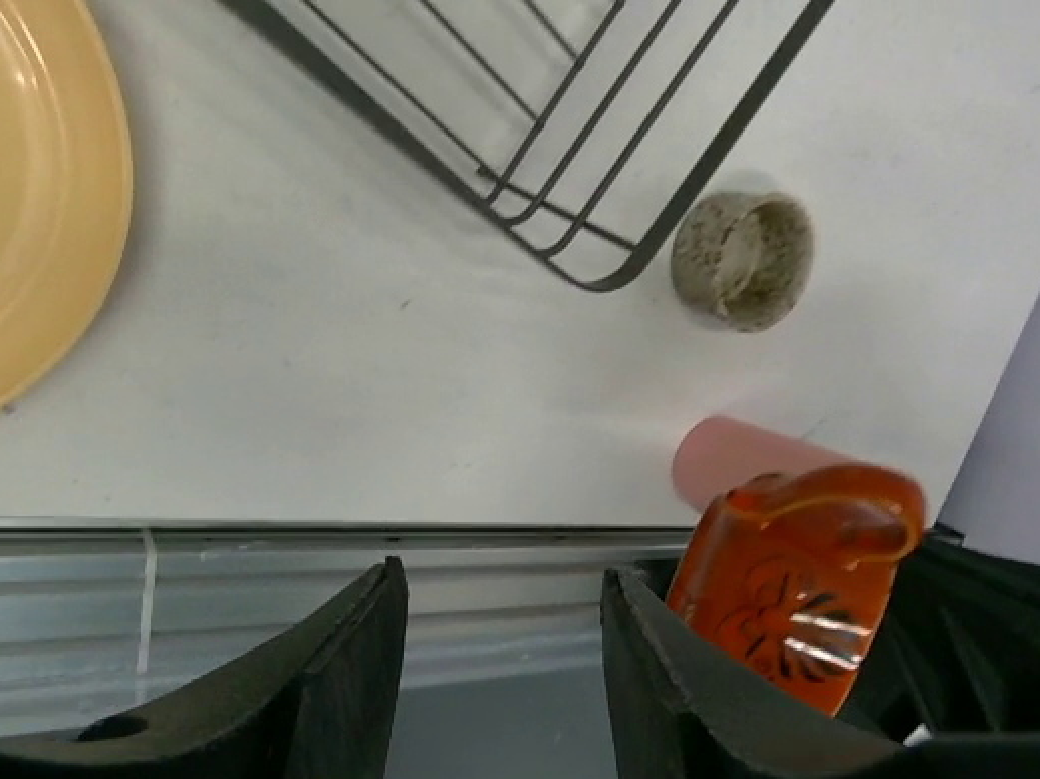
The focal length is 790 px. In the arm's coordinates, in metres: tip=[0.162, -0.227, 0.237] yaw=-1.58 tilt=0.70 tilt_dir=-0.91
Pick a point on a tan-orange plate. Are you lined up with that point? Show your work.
Tan-orange plate: at (11, 141)
Spot straight below the gripper: (215, 315)
Error right in the image: about -0.056 m
Error up in the image: about 0.067 m
Image right, in the arm's axes = (cos(yaw), sin(yaw)) = (cos(-1.58), sin(-1.58)) = (-0.009, -1.000)
Image up, in the arm's axes = (-sin(yaw), cos(yaw)) = (1.000, -0.009)
Move = error right * image right + error up * image up = -0.056 * (-0.009, -1.000) + 0.067 * (1.000, -0.009) = (0.068, 0.055) m
New position = tip + move = (0.162, -0.227) + (0.068, 0.055) = (0.230, -0.172) m
Distance to move = sqrt(0.068^2 + 0.055^2) = 0.087 m
Lined up (within 0.02 m)? 0.087 >= 0.02, so no
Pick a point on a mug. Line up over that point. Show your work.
Mug: at (784, 583)
Spot straight below the gripper: (215, 315)
Error right in the image: about 0.101 m
Error up in the image: about -0.043 m
Image right, in the arm's axes = (cos(yaw), sin(yaw)) = (cos(-1.58), sin(-1.58)) = (-0.009, -1.000)
Image up, in the arm's axes = (-sin(yaw), cos(yaw)) = (1.000, -0.009)
Move = error right * image right + error up * image up = 0.101 * (-0.009, -1.000) + (-0.043) * (1.000, -0.009) = (-0.044, -0.101) m
New position = tip + move = (0.162, -0.227) + (-0.044, -0.101) = (0.118, -0.328) m
Distance to move = sqrt((-0.044)^2 + (-0.101)^2) = 0.110 m
Lined up already (within 0.02 m)? 0.110 >= 0.02, so no
